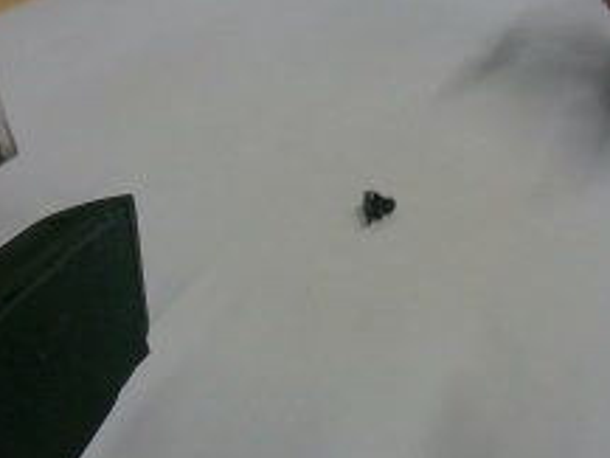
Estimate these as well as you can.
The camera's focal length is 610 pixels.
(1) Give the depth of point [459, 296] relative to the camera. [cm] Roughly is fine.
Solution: 25
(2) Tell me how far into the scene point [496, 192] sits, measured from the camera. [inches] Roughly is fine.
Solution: 12
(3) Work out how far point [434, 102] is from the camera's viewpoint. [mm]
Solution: 367
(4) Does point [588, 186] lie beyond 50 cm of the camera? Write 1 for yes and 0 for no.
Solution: 0
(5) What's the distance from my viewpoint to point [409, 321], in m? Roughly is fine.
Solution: 0.24
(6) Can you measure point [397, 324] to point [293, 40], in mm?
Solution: 254
